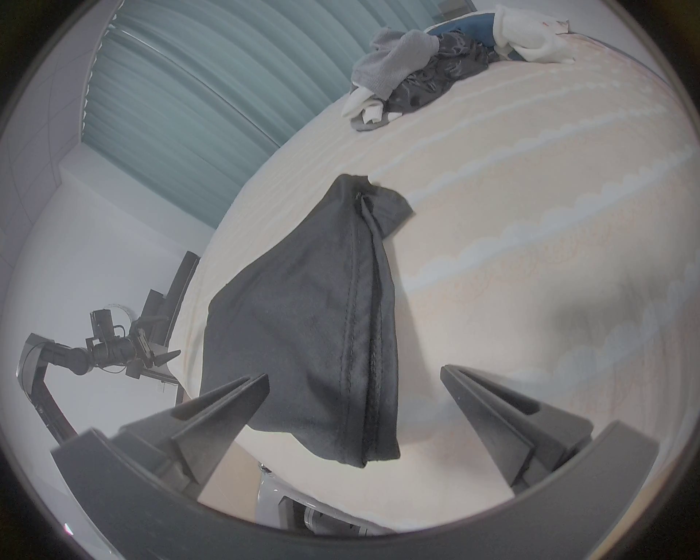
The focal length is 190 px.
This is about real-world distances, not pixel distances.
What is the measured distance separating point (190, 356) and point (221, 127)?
183.3 cm

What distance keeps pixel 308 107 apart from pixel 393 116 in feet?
4.618

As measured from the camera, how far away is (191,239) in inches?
78.53

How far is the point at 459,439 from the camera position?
6.7 cm

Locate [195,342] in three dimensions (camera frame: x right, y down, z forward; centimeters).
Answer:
(-41.1, 16.4, 40.3)

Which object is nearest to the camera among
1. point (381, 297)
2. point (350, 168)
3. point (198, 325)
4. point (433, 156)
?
point (381, 297)

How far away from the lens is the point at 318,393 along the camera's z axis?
0.110 meters

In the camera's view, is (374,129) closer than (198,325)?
Yes

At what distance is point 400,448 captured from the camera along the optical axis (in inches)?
3.15

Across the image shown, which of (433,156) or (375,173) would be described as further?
(375,173)

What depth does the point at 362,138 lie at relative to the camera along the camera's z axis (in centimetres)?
28.2

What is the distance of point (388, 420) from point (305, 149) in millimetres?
675

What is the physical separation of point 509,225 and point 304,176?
0.382 meters

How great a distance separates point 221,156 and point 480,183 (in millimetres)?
2161

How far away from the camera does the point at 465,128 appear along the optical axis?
14.7 centimetres

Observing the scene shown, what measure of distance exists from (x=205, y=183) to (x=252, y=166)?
660 mm

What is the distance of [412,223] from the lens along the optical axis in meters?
0.141

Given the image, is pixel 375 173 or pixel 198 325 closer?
pixel 375 173

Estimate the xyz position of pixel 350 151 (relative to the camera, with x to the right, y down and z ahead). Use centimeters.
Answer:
(0.2, -21.7, 28.1)

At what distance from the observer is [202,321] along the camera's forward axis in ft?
1.380

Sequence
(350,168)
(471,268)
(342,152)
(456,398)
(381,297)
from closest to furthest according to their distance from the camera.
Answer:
(456,398) < (471,268) < (381,297) < (350,168) < (342,152)

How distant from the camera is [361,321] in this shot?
0.378 ft

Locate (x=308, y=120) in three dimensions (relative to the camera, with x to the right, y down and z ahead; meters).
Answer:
(-0.322, -1.262, 1.197)
